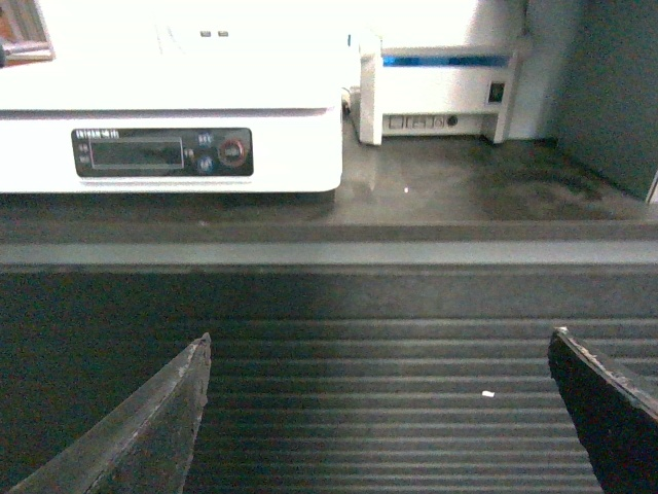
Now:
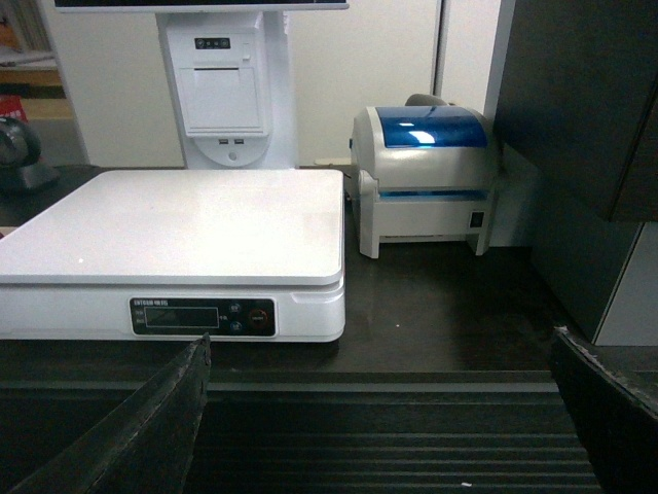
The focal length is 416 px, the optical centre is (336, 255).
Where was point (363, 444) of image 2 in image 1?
[365, 331]
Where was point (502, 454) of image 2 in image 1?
[534, 345]
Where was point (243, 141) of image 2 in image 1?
[227, 33]
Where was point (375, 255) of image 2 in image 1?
[378, 141]
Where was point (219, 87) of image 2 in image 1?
out of view
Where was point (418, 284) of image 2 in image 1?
[429, 163]
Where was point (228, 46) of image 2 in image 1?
out of view
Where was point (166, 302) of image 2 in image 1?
[116, 133]
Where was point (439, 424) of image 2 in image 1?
[458, 304]
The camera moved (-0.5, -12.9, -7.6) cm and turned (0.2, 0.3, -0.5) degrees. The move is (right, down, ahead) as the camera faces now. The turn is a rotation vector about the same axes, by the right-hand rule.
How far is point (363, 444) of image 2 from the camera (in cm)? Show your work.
Same point in image 1: (365, 331)
Lens distortion: small
With the camera's turn undone = (365, 331) rotated by (-0.2, -0.3, 0.5) degrees = (362, 333)
Shift in y = 333 - 444 = -111 px
Pixels from centre = 333 - 255 = 78 px
Depth = (focal length · move down - pixels from centre · move ahead) / shift = (416 · (-12.9) - 78 · (-7.6)) / (-111) = (-5366.4 - (-592.8)) / (-111) = -4773.6 / (-111) = 43.0 cm
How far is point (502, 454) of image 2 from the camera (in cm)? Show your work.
Same point in image 1: (534, 345)
Lens distortion: small
With the camera's turn undone = (534, 345) rotated by (-0.2, -0.3, 0.5) degrees = (531, 348)
Shift in y = 348 - 454 = -106 px
Pixels from centre = 348 - 255 = 93 px
Depth = (focal length · move down - pixels from centre · move ahead) / shift = (416 · (-12.9) - 93 · (-7.6)) / (-106) = (-5366.4 - (-706.8)) / (-106) = -4659.6 / (-106) = 44.0 cm
